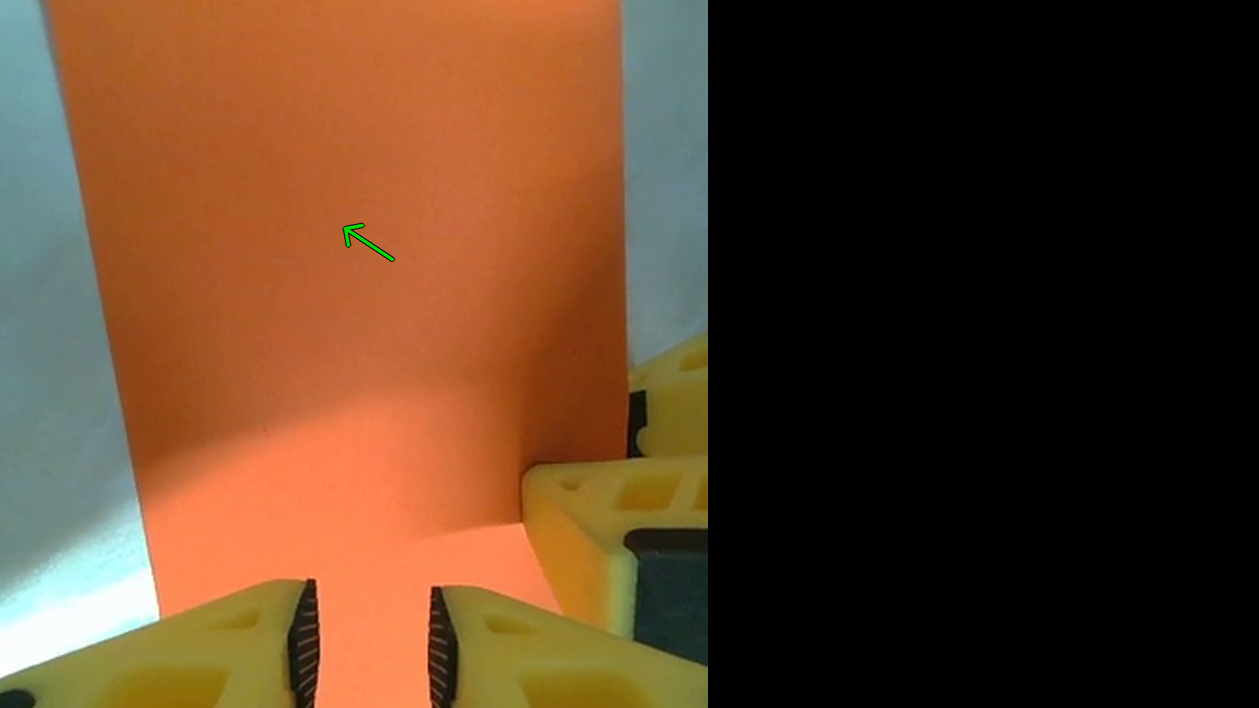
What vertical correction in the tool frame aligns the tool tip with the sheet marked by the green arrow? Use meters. up by 0.036 m
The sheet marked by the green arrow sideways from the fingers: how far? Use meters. left by 0.005 m
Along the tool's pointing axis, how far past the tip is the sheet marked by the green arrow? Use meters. 0.047 m
